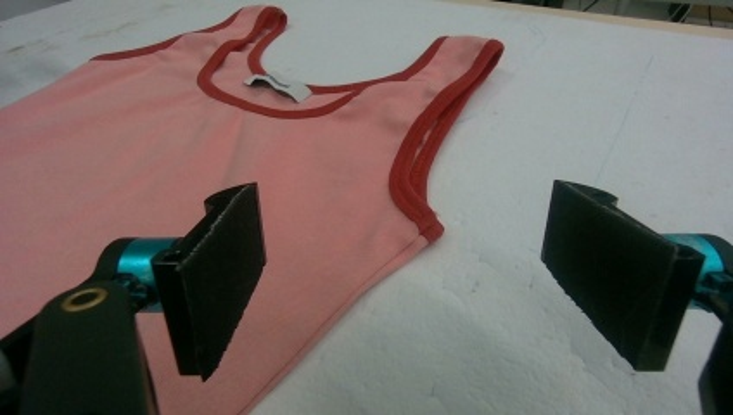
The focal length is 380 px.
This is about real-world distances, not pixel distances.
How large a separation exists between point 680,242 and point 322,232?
0.406 feet

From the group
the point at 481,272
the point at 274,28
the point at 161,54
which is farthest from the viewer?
the point at 274,28

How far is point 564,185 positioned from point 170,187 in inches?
7.13

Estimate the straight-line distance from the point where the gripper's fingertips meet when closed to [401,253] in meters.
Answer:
0.04

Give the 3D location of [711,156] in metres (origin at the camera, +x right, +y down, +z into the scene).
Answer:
(0.165, -0.024, 0.178)

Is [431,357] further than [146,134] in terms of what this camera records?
No

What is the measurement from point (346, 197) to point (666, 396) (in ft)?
0.44

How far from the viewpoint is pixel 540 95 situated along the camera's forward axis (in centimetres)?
22.9

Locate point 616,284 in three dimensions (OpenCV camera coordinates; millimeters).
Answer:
(51, 16, 75)

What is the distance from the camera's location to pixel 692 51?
0.25m

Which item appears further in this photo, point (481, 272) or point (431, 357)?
point (481, 272)

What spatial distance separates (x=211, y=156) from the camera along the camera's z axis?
212mm

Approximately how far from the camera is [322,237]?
164 millimetres

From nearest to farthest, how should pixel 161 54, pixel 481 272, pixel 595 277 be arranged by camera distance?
pixel 595 277, pixel 481 272, pixel 161 54

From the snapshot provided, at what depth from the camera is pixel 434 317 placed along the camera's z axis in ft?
0.44

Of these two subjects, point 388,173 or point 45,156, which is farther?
point 45,156

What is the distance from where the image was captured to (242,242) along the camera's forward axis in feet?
0.30

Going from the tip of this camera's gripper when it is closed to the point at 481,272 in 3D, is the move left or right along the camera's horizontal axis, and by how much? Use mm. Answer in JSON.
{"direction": "right", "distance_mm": 36}

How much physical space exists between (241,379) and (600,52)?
0.30 meters

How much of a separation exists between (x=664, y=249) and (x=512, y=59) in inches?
9.31

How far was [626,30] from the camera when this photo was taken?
284 millimetres

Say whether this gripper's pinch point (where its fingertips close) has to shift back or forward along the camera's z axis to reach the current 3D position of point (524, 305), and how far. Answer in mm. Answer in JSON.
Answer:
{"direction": "forward", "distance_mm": 21}

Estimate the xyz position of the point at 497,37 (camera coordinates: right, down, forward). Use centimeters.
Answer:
(10.3, -13.4, 29.5)

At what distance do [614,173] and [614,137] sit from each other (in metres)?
0.03

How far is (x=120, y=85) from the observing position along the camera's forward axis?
299 mm

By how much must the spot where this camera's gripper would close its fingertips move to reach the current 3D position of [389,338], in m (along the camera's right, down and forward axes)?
(-0.001, 0.039, 0.017)

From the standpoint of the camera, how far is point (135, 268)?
0.07m
